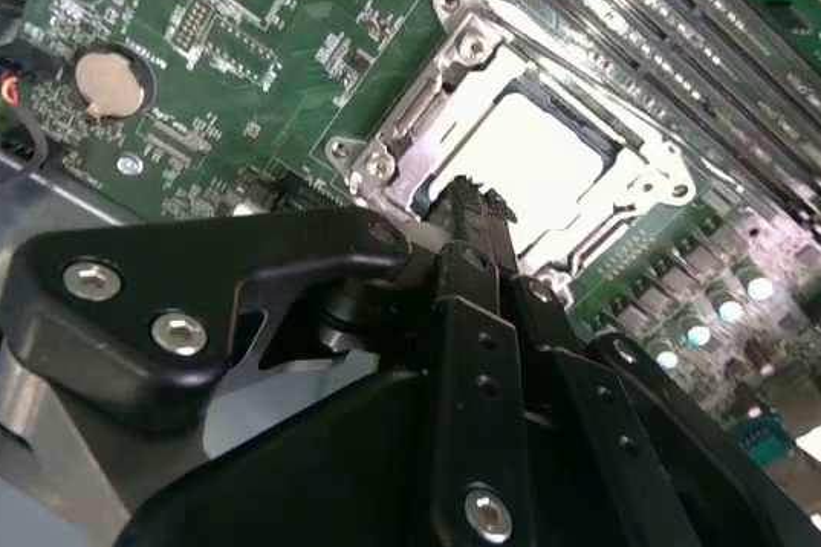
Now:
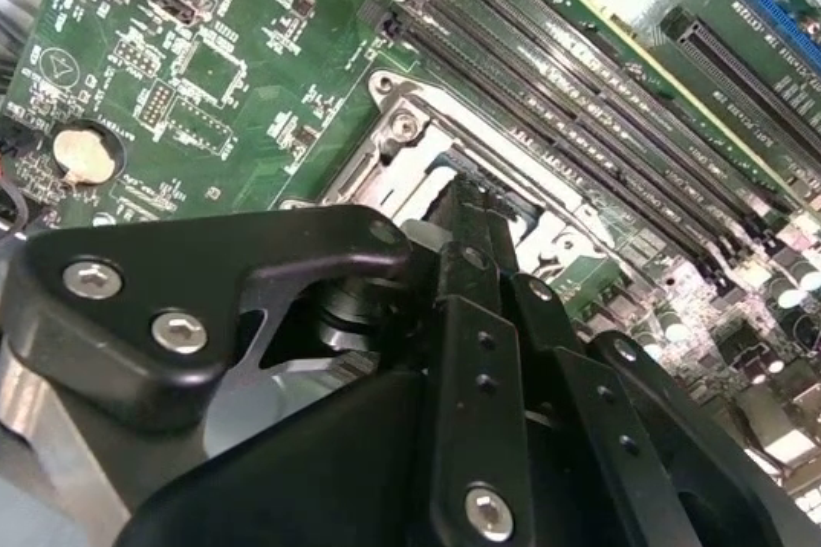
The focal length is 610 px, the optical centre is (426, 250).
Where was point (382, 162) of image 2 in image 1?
[446, 90]
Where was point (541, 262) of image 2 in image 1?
[616, 209]
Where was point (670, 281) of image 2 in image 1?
[754, 232]
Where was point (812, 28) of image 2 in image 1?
out of view
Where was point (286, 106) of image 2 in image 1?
[338, 26]
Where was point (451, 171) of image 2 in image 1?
[524, 99]
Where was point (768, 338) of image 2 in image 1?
out of view
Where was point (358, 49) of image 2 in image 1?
out of view
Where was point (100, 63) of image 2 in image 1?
out of view
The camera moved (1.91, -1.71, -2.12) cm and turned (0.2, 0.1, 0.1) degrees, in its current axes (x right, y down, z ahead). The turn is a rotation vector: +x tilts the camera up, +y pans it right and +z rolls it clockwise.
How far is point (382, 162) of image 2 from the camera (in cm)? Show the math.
Same point in image 1: (446, 90)
Lens distortion: small
Corrected for the turn = (446, 90) rotated by (-0.2, -0.1, -0.1) degrees = (445, 92)
Parallax in y = 92 - 162 = -70 px
Pixels from centre = 92 - 250 = -158 px
Depth = (focal length · move down - pixels from centre · move ahead) / parallax = (610 · (-1.71) - (-158) · (-2.12)) / (-70) = (-1043.1 - 334.96) / (-70) = -1378.06 / (-70) = 19.7 cm
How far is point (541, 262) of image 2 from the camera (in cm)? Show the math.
Same point in image 1: (616, 209)
Lens distortion: small
Corrected for the turn = (616, 209) rotated by (-0.2, -0.1, -0.1) degrees = (615, 211)
Parallax in x = 615 - 541 = 74 px
Pixels from centre = 615 - 426 = 189 px
Depth = (focal length · move right - pixels from centre · move ahead) / parallax = (610 · 1.91 - 189 · (-2.12)) / 74 = (1165.1 - (-400.68)) / 74 = 1565.78 / 74 = 21.2 cm
